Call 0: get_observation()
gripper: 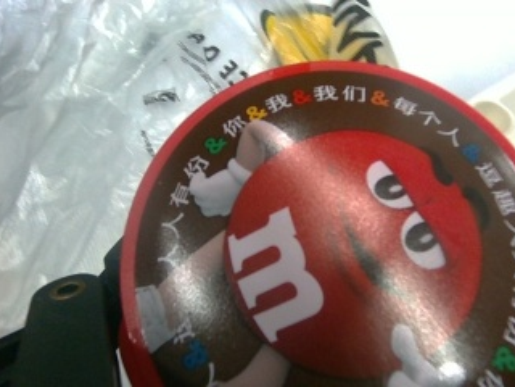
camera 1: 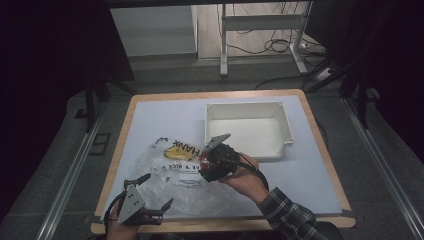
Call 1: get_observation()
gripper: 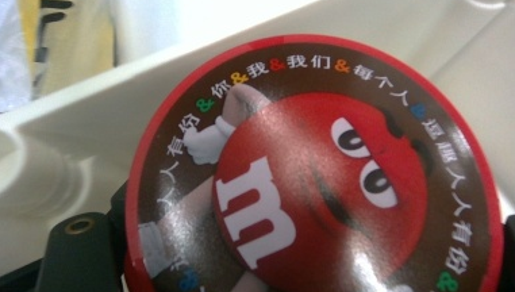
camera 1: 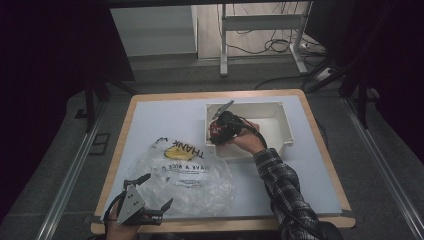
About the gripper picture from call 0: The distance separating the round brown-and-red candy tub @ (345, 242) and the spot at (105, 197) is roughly 6.6 inches.
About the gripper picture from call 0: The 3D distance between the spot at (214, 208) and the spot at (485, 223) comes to 1.9 inches.
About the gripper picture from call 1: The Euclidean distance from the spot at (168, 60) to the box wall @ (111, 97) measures 0.7 inches.
